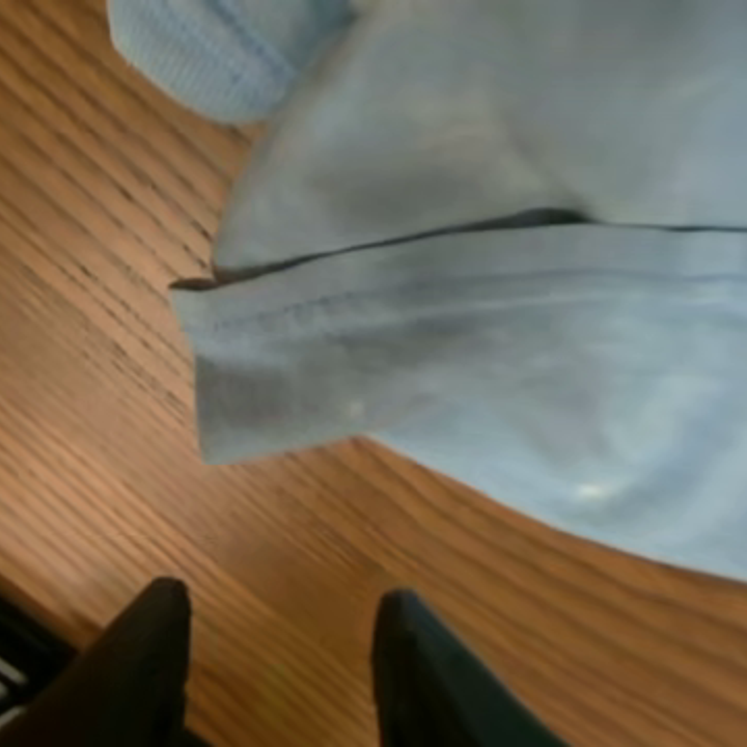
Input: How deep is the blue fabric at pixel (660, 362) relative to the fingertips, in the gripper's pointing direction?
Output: 6.4 cm.
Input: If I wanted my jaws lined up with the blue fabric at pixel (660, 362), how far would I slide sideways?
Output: Right by 8.4 cm.
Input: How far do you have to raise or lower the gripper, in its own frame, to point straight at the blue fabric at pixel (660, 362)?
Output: Up by 1.0 cm.
